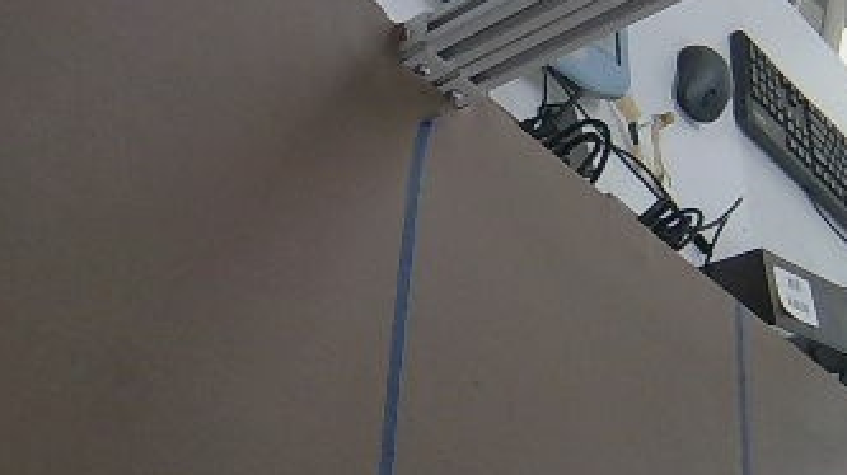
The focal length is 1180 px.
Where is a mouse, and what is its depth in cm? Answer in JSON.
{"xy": [700, 67], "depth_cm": 129.4}
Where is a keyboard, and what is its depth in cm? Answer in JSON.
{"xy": [774, 110], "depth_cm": 142.2}
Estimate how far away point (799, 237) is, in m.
1.403
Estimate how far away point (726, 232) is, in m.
1.276
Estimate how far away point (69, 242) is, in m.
0.546
